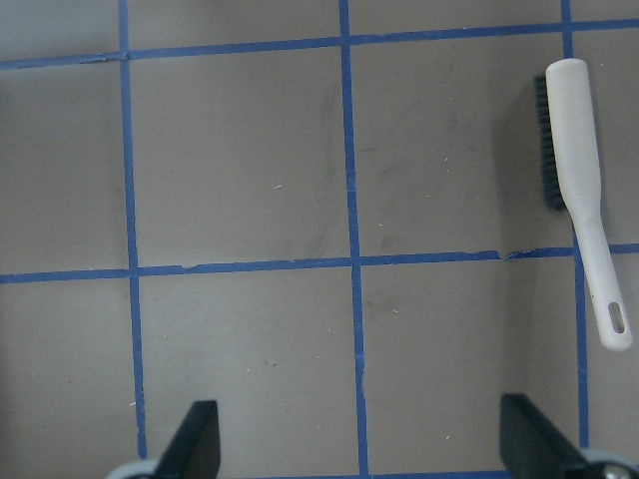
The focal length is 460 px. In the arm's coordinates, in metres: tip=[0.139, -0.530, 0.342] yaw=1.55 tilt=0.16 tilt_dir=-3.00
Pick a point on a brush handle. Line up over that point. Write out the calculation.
Brush handle: pixel (566, 75)
Spot straight below the gripper: (344, 310)
Gap right in the picture ≈ 0.213 m
Gap up in the picture ≈ 0.223 m
Picture right, in the arm's axes = (cos(yaw), sin(yaw)) = (cos(1.55), sin(1.55)) = (0.021, 1.000)
Picture up, in the arm's axes = (-sin(yaw), cos(yaw)) = (-1.000, 0.021)
Move = gap right * picture right + gap up * picture up = 0.213 * (0.021, 1.000) + 0.223 * (-1.000, 0.021) = (-0.219, 0.218) m
Goal = tip + move = (0.139, -0.530) + (-0.219, 0.218) = (-0.080, -0.312) m
Length of the move = sqrt((-0.219)^2 + 0.218^2) = 0.309 m
Lined up before moving (within 0.02 m)? 0.309 >= 0.02, so no
